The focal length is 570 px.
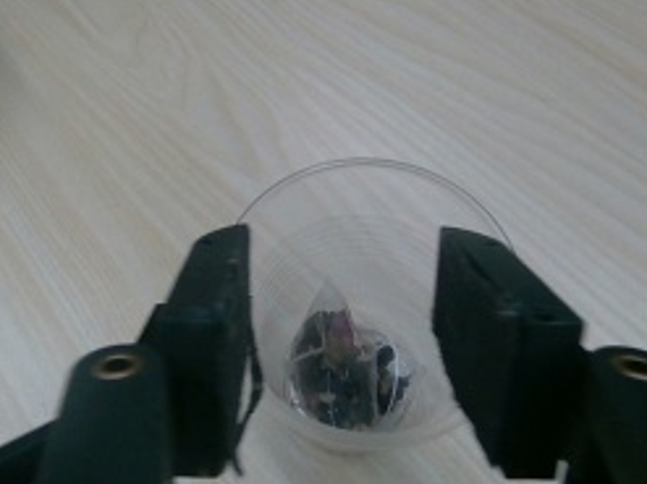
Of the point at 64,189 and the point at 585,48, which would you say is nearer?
the point at 64,189

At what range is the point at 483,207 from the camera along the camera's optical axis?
25.2cm

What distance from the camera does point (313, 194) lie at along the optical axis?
25.2cm

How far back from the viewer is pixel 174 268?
9.25 inches

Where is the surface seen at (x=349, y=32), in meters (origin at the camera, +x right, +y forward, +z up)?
(0.014, 0.302, 0.112)

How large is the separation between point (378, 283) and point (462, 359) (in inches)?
5.58

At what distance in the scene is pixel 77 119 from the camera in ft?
0.894

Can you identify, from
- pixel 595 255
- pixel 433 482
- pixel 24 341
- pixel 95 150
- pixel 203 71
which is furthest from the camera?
pixel 203 71

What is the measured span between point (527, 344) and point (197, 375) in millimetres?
43

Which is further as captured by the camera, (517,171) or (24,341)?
(517,171)

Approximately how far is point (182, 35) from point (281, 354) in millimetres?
185

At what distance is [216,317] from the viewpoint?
2.93 inches

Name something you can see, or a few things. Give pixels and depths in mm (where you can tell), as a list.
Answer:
- dark tea bag [344, 375]: 210 mm
- clear plastic cup [370, 168]

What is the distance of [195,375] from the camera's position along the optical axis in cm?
7.5

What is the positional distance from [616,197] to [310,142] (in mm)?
138

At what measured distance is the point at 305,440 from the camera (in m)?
0.204

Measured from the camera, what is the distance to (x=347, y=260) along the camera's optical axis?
9.36 inches

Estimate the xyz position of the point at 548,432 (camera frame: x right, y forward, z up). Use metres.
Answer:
(0.030, 0.078, -0.026)
